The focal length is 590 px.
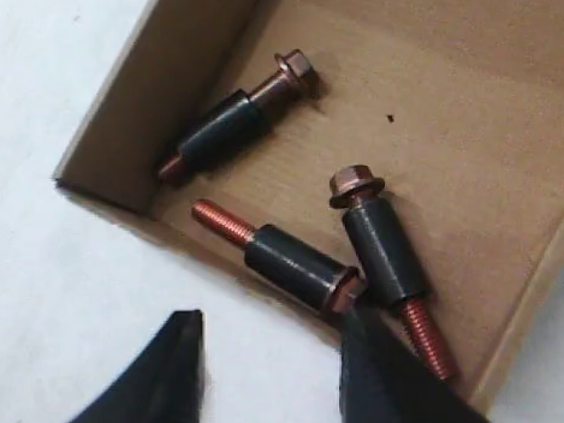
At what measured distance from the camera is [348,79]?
0.22m

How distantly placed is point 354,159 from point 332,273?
1.85 inches

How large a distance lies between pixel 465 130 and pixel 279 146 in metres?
0.07

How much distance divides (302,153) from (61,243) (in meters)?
0.11

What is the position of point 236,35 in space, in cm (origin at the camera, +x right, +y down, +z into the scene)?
(-1.8, -7.1, 23.4)

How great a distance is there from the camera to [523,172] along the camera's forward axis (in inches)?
7.72

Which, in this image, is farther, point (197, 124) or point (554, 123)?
point (197, 124)

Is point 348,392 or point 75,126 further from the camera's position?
point 75,126

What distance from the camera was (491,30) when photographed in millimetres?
208

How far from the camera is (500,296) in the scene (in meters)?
0.19

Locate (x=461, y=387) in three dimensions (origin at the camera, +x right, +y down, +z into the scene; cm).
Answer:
(5.6, 5.5, 19.0)

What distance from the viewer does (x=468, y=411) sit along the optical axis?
80mm

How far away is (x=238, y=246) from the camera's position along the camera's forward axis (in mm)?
219

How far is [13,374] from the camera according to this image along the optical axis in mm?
244

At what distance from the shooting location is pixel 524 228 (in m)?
0.19

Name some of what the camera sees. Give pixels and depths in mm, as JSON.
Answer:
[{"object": "cardboard box", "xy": [122, 102], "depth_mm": 201}]

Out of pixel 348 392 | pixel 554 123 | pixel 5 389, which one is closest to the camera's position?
pixel 348 392

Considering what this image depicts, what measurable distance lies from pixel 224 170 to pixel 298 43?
0.192ft
